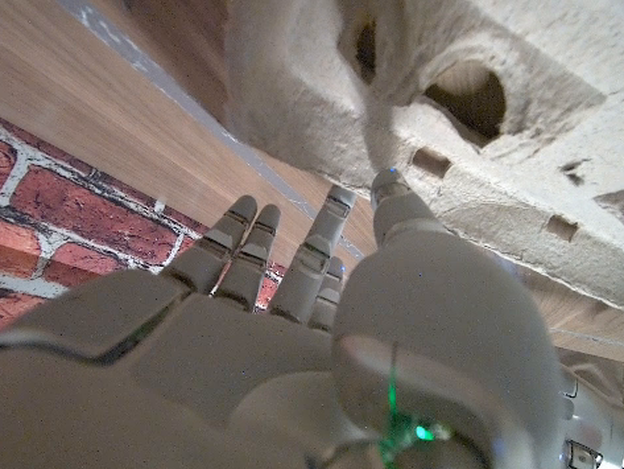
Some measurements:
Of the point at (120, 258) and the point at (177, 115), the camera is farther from the point at (120, 258).
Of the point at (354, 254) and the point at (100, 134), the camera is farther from the point at (354, 254).
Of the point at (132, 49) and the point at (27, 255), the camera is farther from the point at (27, 255).
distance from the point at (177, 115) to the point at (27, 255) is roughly 28.0 cm
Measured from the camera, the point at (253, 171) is 25.1 cm away.
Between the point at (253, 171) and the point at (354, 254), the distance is 19.8 cm.
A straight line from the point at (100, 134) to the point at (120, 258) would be 19.6 cm long.
